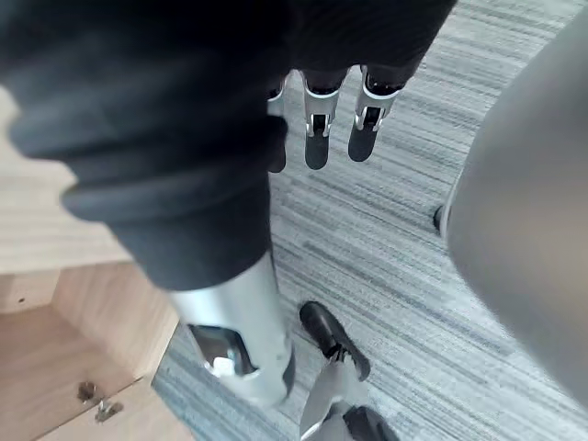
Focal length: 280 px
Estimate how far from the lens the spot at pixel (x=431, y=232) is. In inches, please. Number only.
21.5
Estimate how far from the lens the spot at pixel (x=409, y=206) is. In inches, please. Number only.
22.0
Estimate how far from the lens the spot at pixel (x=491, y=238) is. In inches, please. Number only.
5.8
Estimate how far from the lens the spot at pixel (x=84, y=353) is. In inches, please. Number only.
27.0
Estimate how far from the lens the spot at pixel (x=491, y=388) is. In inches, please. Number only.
20.3
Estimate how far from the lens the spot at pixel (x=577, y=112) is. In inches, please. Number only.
4.1
